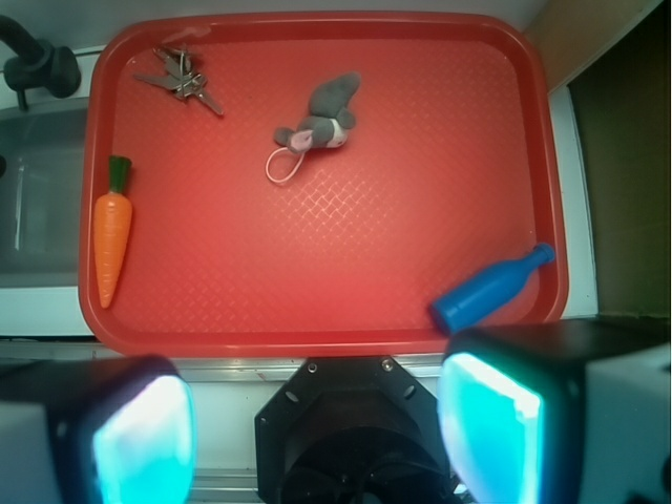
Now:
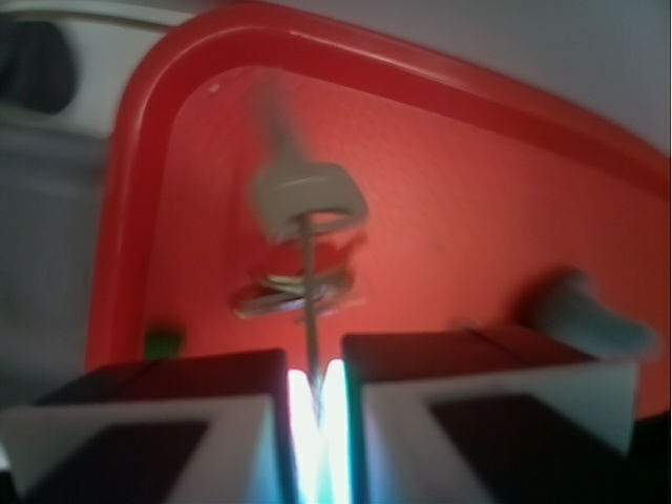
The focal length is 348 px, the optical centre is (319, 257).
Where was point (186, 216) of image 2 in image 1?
[130, 124]
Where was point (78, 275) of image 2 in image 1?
[83, 164]
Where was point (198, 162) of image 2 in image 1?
[134, 100]
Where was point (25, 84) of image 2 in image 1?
[60, 89]
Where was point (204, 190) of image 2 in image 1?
[137, 111]
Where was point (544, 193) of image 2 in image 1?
[311, 70]
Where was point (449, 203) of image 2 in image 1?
[259, 88]
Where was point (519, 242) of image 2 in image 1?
[305, 96]
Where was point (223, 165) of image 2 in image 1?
[144, 99]
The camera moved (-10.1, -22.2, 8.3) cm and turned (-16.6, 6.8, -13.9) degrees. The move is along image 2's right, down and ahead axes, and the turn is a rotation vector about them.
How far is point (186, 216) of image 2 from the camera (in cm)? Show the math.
Match in image 1: (130, 124)
Lens distortion: small
Without the rotation = (130, 124) rotated by (16.6, -6.8, 13.9) degrees = (89, -92)
Shift in y = -92 - 216 = -308 px
Pixels from centre = -92 - 257 = -349 px
Depth = (focal length * move down - pixels from centre * move ahead) / shift = (348 * (-22.2) - (-349) * 8.3) / (-308) = (-7725.6 - (-2896.7)) / (-308) = -4828.9 / (-308) = 15.7 cm
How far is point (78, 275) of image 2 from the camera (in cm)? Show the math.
Match in image 1: (83, 164)
Lens distortion: too large to triangulate
Estimated depth ≈ 14.9 cm
